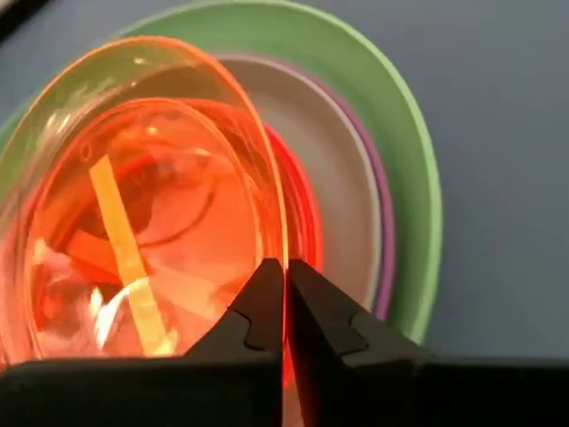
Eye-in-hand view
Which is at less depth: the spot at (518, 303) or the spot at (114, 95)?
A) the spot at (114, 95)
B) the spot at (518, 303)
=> B) the spot at (518, 303)
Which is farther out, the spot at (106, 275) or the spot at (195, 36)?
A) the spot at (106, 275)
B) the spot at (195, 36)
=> B) the spot at (195, 36)
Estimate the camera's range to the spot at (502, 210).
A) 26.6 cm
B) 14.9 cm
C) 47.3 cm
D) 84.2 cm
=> B) 14.9 cm
